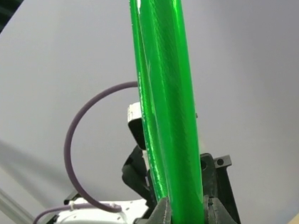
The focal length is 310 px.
Please report the distance between the lens and point [127, 149]. In m, please. Roughly is fine. Tell me briefly.

0.88 m or so.

How far is point [46, 65] from me, looking through this camera in m? Roughly is fine. Answer in a sentence.

The camera is 0.91 m from point [46, 65].

How far off is point [37, 66] from whoever took this picture in m? Roughly is fine. Tell me briefly.

Roughly 0.92 m.

Please determine whether point [63, 43] is closer to the camera than point [7, 6].

Yep.

How far is point [259, 7] from me, looking through this camera in m? Roughly is fine. Tell me briefly.

Roughly 0.76 m from the viewpoint.

